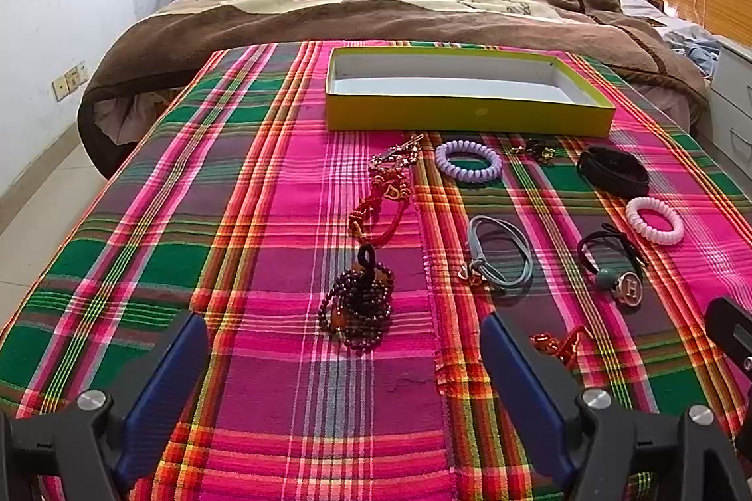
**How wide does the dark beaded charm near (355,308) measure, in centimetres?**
Somewhere near 3.2 centimetres.

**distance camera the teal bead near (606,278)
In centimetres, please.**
Looks like 19.5 centimetres.

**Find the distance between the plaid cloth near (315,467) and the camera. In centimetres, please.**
Maybe 13.5 centimetres.

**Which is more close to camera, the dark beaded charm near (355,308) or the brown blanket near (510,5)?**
The nearer one is the dark beaded charm.

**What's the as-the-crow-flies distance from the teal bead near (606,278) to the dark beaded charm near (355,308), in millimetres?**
It comes to 143 millimetres.

